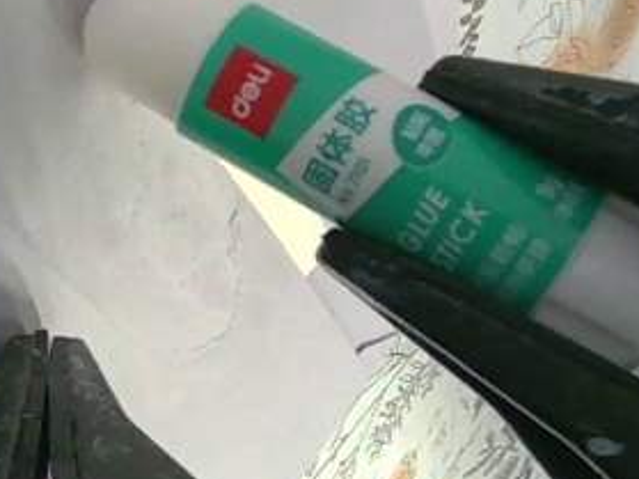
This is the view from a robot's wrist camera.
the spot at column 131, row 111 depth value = 5.9 inches
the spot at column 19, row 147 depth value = 5.2 inches
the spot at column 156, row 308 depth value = 6.8 inches
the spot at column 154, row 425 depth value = 7.3 inches
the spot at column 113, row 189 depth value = 6.0 inches
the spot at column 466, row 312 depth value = 4.4 inches
